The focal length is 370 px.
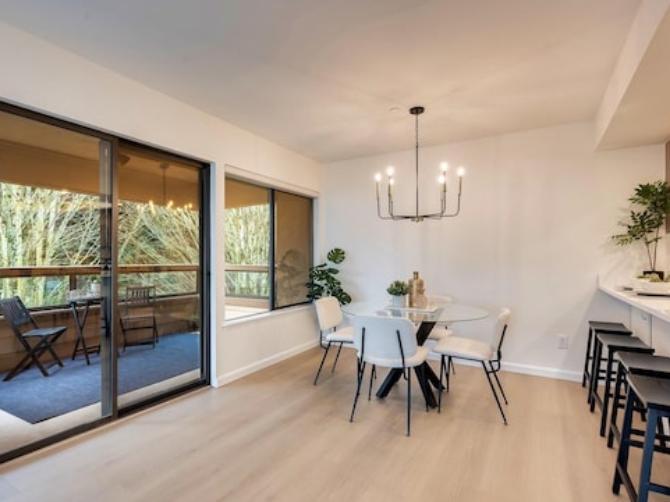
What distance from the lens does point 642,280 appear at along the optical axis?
3266mm

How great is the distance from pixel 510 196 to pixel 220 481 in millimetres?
3863

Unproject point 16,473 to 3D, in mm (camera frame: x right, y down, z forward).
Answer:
(-1840, 1284, 1906)

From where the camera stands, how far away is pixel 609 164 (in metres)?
3.83

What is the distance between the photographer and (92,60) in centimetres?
243

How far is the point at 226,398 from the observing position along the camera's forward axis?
10.3ft

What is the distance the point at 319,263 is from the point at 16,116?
12.0 ft

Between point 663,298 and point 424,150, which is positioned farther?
point 424,150

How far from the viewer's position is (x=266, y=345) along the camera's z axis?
4.13 metres

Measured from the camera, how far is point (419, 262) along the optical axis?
15.2 feet

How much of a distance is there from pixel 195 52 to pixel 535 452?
3405 millimetres

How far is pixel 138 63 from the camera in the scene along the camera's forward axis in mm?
2500

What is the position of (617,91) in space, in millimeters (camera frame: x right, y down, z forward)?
(1944, -1103, 2787)

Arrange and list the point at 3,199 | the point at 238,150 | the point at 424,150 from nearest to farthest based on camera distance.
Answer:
the point at 3,199
the point at 238,150
the point at 424,150

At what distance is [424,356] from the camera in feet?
9.29

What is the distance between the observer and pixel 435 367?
418 cm

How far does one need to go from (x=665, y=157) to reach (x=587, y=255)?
1.03 m

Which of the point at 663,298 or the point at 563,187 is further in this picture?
the point at 563,187

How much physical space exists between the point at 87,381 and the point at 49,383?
24 cm

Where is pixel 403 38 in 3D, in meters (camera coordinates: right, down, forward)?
(0.40, -1.30, 2.35)

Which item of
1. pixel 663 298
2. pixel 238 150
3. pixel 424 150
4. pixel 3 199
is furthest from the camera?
pixel 424 150

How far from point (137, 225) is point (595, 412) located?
399cm
